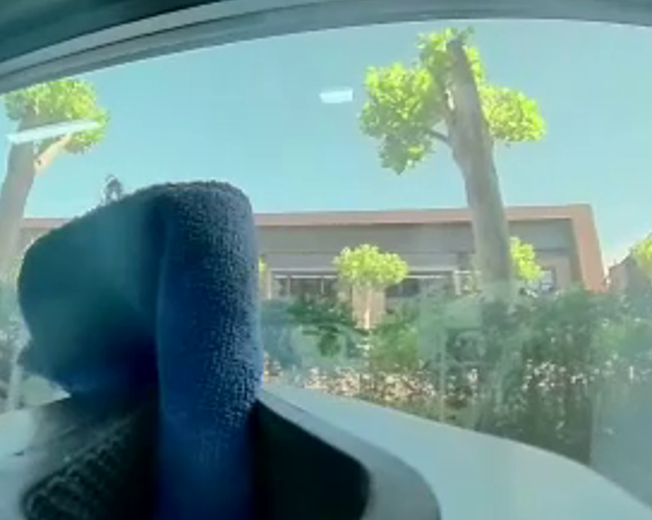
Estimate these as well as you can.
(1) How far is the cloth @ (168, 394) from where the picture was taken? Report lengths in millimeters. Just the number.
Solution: 87
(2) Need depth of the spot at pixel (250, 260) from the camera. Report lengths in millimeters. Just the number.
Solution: 102
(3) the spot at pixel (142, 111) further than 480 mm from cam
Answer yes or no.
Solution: no
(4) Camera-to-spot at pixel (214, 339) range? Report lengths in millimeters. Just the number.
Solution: 90
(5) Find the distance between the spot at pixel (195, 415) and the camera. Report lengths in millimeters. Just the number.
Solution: 87
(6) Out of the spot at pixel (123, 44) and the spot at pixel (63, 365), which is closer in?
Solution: spot at pixel (63, 365)
